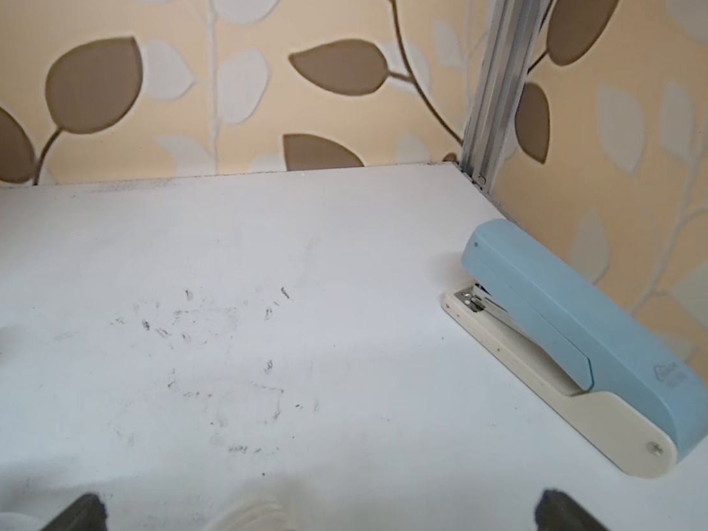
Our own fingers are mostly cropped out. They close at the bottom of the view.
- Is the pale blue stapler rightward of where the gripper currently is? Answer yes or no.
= yes
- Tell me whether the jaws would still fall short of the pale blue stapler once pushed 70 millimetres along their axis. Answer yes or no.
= yes
